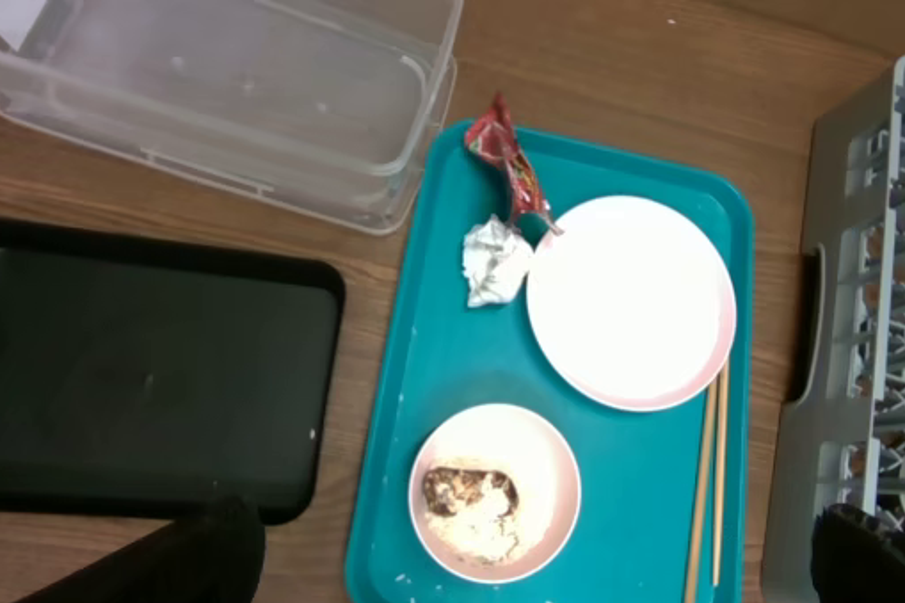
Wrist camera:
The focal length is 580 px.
The small bowl at [500, 434] is, relative to the gripper in this image, on the left.
To get to the spot where the plate at [632, 301] is, the small bowl at [500, 434] should go, by the camera's axes, 4.3 inches right, 4.1 inches up and 2.4 inches forward.
